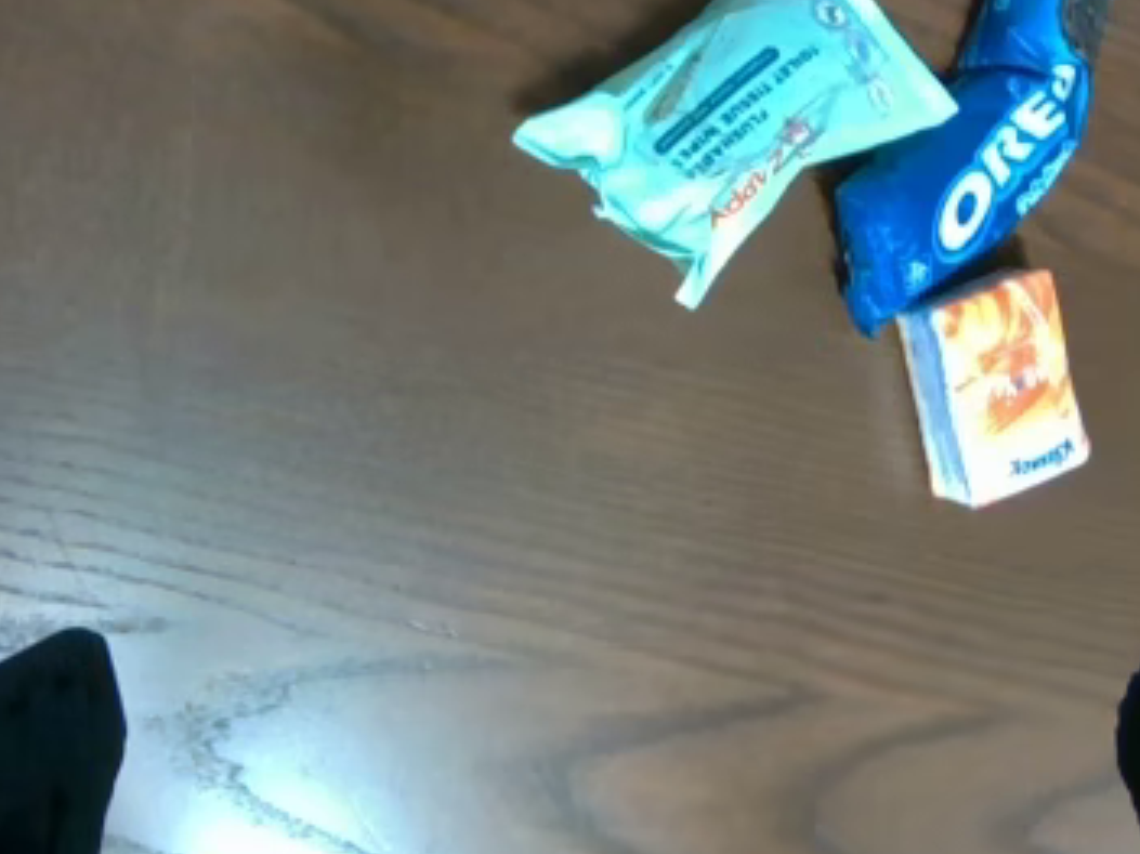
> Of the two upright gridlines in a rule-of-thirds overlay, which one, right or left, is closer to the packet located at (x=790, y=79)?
right
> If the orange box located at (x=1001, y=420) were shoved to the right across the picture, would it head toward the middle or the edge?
the edge
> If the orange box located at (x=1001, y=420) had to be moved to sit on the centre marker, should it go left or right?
left
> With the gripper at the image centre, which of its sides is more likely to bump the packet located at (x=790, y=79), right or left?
right
